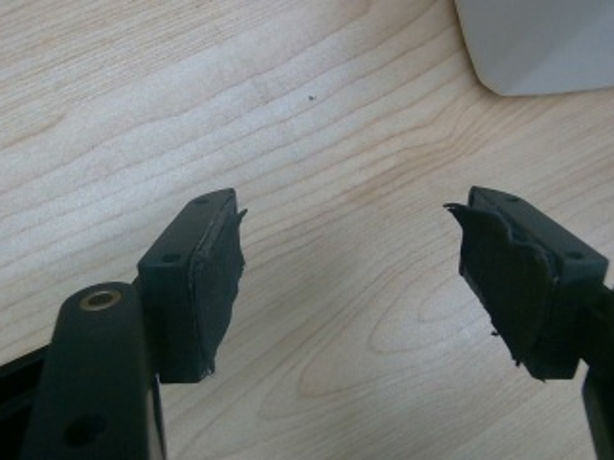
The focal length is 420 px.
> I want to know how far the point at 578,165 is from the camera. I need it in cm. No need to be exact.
17 cm
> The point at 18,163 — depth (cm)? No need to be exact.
16 cm
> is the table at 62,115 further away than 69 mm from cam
Yes
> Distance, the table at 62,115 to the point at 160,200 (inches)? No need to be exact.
2 in
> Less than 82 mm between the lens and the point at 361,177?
No
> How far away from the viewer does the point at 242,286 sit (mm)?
157 mm
